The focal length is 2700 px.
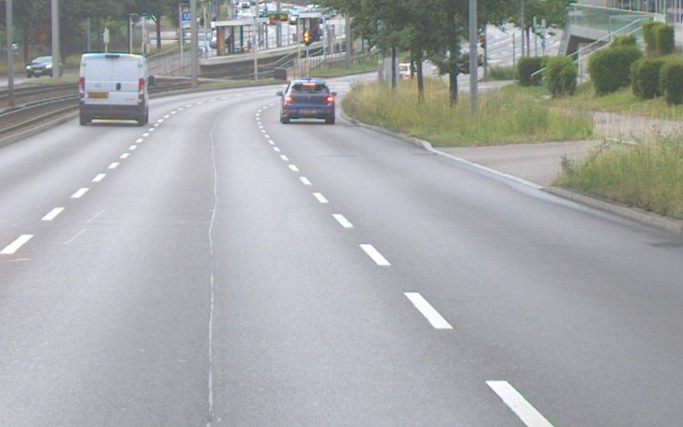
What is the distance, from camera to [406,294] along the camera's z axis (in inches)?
777

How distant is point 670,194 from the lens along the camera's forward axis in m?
32.2

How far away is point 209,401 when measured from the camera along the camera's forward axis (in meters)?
13.1

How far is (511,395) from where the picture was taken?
13416mm
